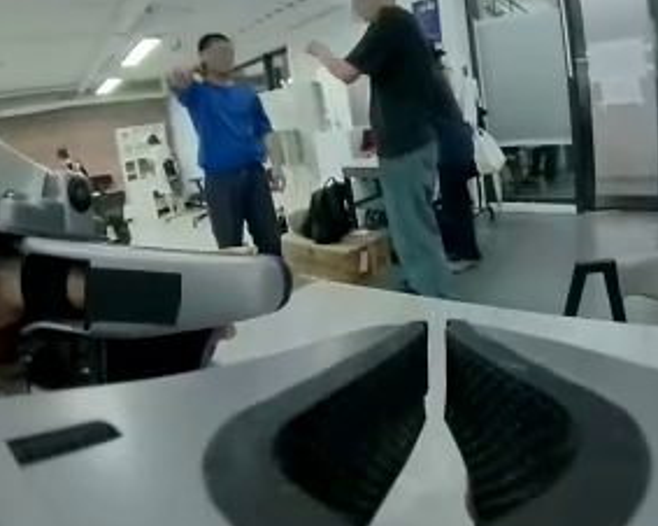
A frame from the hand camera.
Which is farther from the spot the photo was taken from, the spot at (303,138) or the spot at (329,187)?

spot at (303,138)

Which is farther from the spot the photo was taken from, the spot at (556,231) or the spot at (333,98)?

spot at (333,98)

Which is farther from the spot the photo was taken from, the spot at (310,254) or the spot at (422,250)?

spot at (310,254)

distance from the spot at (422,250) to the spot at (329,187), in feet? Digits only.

3.4

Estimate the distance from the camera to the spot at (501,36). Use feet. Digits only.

7.7

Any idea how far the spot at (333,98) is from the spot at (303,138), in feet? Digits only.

1.8

